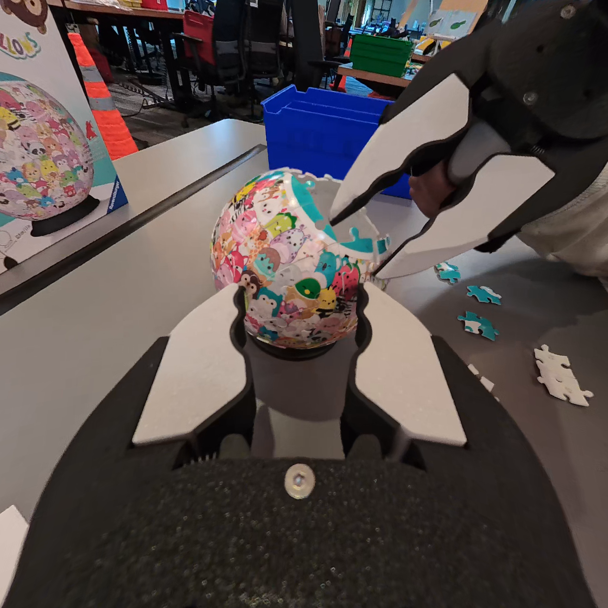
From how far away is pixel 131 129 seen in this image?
2.39 m

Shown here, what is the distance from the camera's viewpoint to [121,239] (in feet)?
0.98

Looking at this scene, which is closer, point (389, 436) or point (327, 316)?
point (389, 436)

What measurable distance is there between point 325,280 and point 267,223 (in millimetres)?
42

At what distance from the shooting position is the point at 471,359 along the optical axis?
235mm

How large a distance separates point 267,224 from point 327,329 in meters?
0.07

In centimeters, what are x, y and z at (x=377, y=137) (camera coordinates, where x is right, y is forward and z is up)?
(3.9, 13.4, 8.8)

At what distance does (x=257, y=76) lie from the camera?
9.386 ft

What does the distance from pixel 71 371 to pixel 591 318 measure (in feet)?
1.67

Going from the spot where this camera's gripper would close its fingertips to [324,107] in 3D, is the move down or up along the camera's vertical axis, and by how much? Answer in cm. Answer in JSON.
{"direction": "up", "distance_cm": 39.8}

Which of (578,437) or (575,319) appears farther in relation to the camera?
(575,319)

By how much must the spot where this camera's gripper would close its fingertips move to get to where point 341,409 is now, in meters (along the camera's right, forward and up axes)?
(0.030, 0.050, -0.089)

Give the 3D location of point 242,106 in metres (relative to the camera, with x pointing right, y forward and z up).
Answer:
(-0.792, 3.263, 2.521)

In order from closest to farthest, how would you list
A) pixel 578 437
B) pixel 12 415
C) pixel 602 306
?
pixel 12 415, pixel 578 437, pixel 602 306

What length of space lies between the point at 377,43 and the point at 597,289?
156.7 cm

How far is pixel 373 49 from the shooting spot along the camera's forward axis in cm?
127.2

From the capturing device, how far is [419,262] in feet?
0.44

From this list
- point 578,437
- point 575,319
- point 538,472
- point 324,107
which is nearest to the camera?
point 538,472

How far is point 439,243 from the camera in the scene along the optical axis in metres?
0.13

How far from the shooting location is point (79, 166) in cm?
28.0

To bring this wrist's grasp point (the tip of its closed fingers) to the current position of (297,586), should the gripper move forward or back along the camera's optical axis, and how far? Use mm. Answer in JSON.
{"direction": "back", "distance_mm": 106}

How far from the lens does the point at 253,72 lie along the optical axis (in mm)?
2827

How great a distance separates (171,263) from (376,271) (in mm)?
232

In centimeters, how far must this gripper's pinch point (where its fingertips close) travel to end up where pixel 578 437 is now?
24.6

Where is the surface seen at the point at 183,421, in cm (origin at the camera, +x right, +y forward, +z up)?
(-3.0, 6.3, -2.9)

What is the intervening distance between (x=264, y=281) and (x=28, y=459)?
179mm

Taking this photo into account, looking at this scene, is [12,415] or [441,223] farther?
[12,415]
